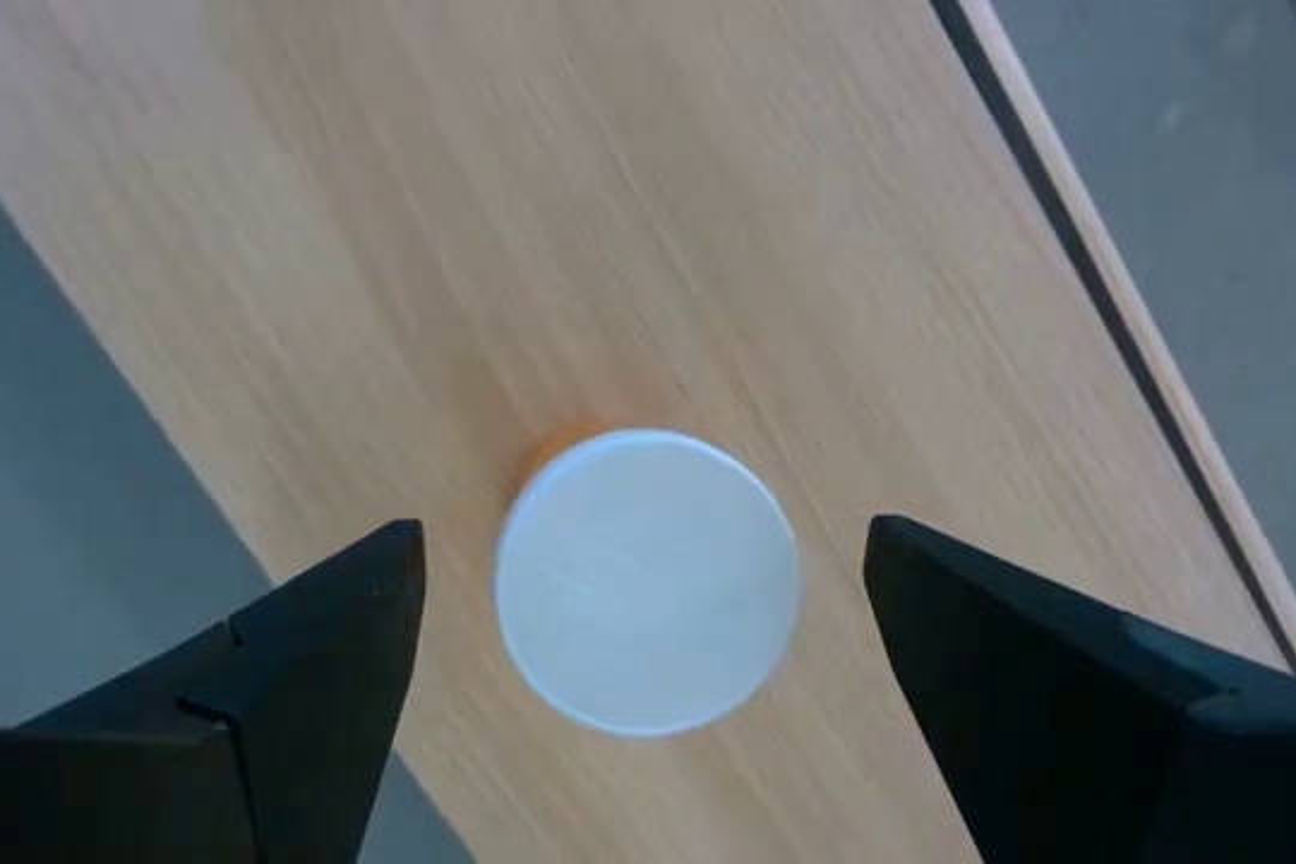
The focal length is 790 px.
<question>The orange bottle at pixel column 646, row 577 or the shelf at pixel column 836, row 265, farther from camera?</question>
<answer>The shelf, it's more distant.</answer>
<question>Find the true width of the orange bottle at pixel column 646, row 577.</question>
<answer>Around 44 mm, I'd say.</answer>
